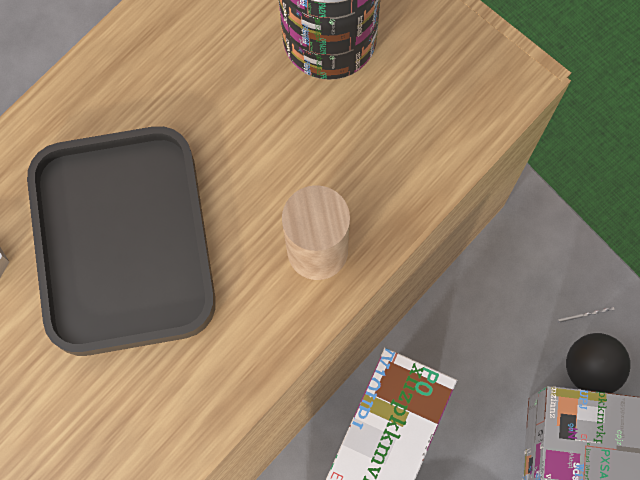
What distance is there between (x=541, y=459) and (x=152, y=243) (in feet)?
1.275

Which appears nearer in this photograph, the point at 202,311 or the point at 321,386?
the point at 202,311

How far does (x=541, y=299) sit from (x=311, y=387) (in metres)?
0.309

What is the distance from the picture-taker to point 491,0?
2.010m

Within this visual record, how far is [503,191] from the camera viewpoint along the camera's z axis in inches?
36.51

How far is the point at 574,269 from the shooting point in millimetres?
1023

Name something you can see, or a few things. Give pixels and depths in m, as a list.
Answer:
- cylinder [316, 231]: 0.638 m
- ball [598, 363]: 0.944 m

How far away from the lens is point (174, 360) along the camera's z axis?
2.291ft

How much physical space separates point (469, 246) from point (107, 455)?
46.4 cm

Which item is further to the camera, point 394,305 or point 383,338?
point 383,338

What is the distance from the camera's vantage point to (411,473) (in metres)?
0.760

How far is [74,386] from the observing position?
695 millimetres

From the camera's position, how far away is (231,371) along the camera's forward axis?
69.6 cm

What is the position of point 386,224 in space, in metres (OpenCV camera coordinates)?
(0.045, -0.010, 0.720)

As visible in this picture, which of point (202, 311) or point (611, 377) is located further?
point (611, 377)

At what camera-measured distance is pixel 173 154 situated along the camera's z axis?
732 millimetres

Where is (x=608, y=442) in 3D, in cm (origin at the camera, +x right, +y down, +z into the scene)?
(23.9, 16.8, 89.0)

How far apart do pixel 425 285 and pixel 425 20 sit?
28.5 cm
